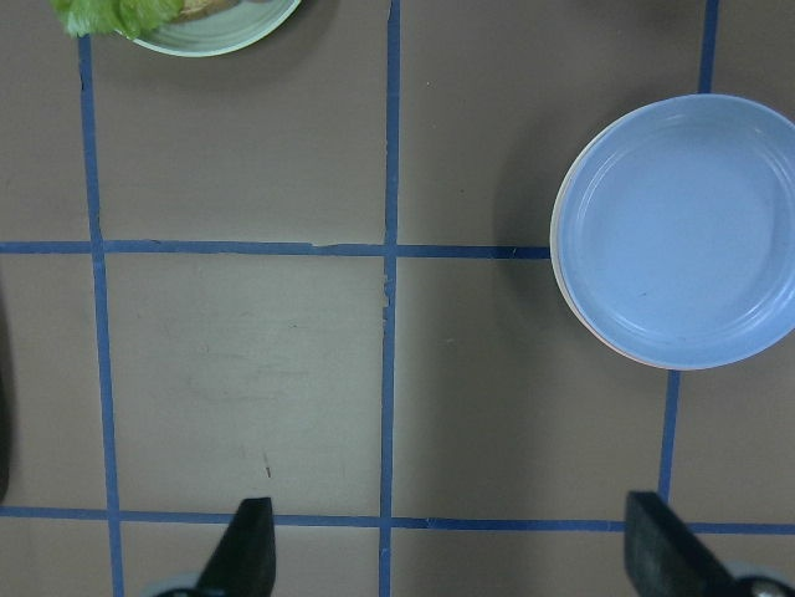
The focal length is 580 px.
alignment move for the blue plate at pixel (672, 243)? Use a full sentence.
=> The horizontal and vertical correction to target the blue plate is 20.3 cm to the right and 6.9 cm up.
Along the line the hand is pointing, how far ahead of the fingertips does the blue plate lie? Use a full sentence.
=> Depth-wise, along the approach, the blue plate lies in front of the fingers by 31.2 cm.
